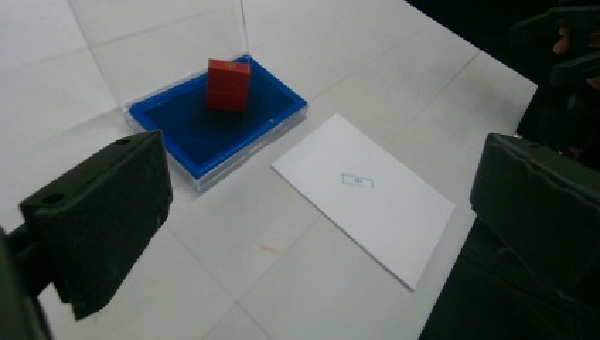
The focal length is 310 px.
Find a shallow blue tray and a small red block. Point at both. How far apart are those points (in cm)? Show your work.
Shallow blue tray: at (184, 133), depth ≈ 24.0 cm
Small red block: at (228, 84), depth ≈ 24.3 cm
Gap in the image plane ≈ 5.2 cm
Depth gap = 24.3 − 24.0 = 0.3 cm
Distance = √(gap in the image plane² + depth gap²) = √(5.2² + 0.3²) = 5.2 cm
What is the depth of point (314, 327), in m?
0.199
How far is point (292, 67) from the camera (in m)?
0.348
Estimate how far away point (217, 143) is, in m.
0.243
